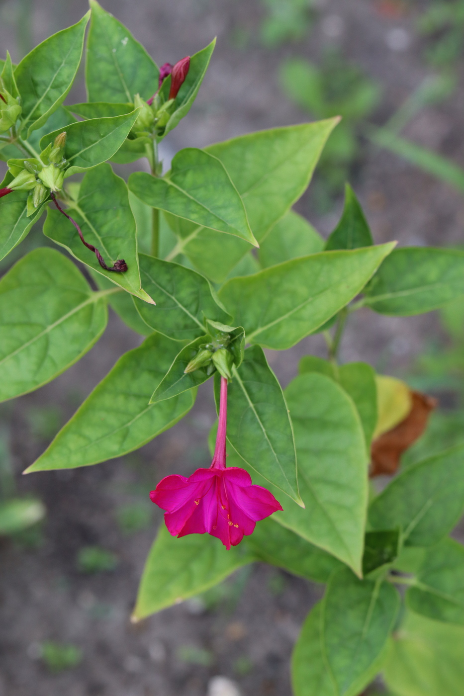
How far away does the midrib of leaf near 260,425 sit from the point where this was shot?
Options: 456 mm | 133 mm | 72 mm | 246 mm
-> 246 mm
closest to cam between the green leaf near 328,469 and the unopened bud cluster near 40,173?
Options: the unopened bud cluster | the green leaf
-> the unopened bud cluster
Is the withered dark stem near 117,264 farther from the camera than point 386,422, or is it the other way around?
Options: the withered dark stem near 117,264 | point 386,422
-> point 386,422
If you stretched a string from the green leaf near 328,469 straight to the unopened bud cluster near 40,173, how long would it be?
Options: 373 mm | 214 mm | 123 mm
-> 123 mm
Estimate the real-world distance between the flower trumpet shape near 214,495 and the midrib of leaf near 260,425. Roughly is fine.
-> 24 mm
In the actual world, point 335,449 is how far from the withered dark stem near 117,264?
Options: 368 mm | 184 mm | 92 mm
-> 92 mm
From this vantage point, how far off is the flower trumpet shape near 214,495?
Options: 459 mm | 137 mm | 251 mm | 842 mm
-> 251 mm
What is the distance between the camera and the flower bud near 179,76?
Options: 141 mm | 824 mm | 457 mm | 254 mm
-> 254 mm
